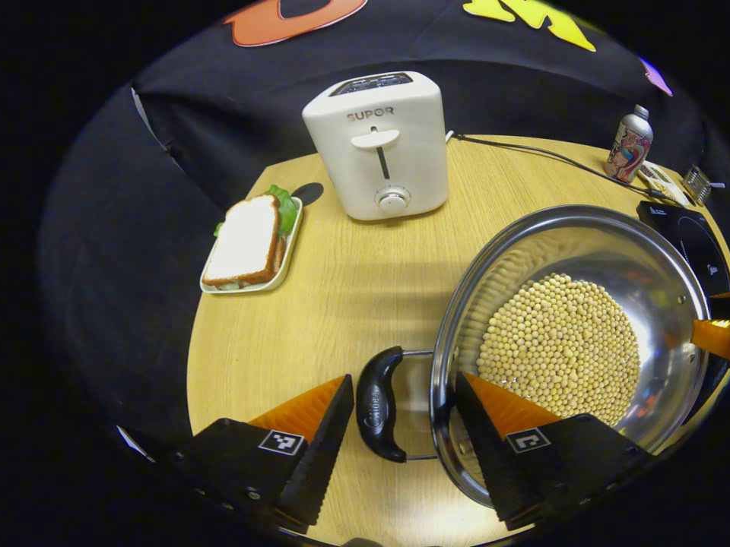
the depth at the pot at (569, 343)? 13 centimeters.
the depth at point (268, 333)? 21 centimeters.
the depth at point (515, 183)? 24 centimeters.
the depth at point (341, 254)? 24 centimeters.
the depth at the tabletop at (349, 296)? 21 centimeters.
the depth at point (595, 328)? 13 centimeters.
